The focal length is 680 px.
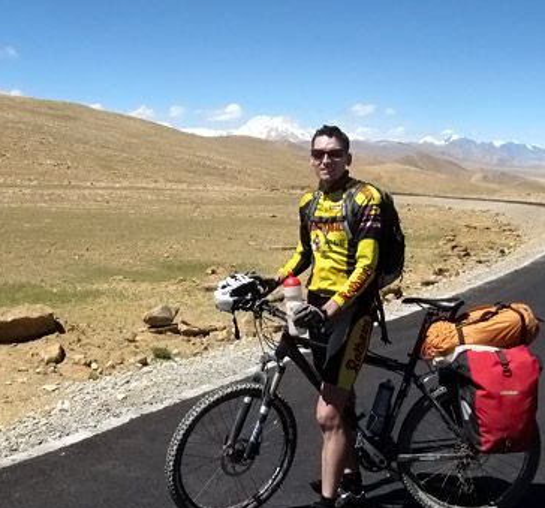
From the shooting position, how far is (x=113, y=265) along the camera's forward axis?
20.3 meters

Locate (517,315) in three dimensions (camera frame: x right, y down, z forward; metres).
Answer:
(1.47, 0.37, 3.99)

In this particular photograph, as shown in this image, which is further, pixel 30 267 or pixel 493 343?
pixel 30 267

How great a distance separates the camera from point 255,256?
76.6 feet

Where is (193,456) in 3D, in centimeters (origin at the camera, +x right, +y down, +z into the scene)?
(-47, 122, 414)

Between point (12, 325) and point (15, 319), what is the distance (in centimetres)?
10

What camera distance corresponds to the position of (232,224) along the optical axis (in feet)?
115

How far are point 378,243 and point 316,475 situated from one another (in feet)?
6.50

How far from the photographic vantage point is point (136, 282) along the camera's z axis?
17450mm

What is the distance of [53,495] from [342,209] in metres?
2.67

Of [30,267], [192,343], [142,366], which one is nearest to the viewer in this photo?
[142,366]

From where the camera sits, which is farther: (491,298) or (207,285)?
(207,285)

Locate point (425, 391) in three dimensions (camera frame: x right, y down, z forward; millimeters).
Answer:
(940, 844, 4093)

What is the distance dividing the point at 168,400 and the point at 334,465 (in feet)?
9.22

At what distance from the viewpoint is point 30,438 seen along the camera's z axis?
18.5 feet

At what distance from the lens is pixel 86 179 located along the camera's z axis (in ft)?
227

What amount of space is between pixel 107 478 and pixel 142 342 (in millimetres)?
5674

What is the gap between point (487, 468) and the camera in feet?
14.2

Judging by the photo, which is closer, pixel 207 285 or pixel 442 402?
pixel 442 402

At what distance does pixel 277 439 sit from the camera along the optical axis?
4.40 meters

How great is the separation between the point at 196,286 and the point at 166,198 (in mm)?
37469

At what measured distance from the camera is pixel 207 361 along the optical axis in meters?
8.18

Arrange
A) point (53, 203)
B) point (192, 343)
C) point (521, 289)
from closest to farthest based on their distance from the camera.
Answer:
1. point (192, 343)
2. point (521, 289)
3. point (53, 203)
